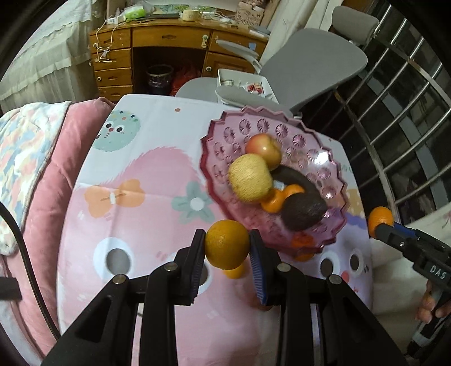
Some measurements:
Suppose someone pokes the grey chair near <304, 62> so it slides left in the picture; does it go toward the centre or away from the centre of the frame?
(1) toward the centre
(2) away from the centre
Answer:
(1) toward the centre
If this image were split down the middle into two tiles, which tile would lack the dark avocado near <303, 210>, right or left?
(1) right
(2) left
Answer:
(2) left
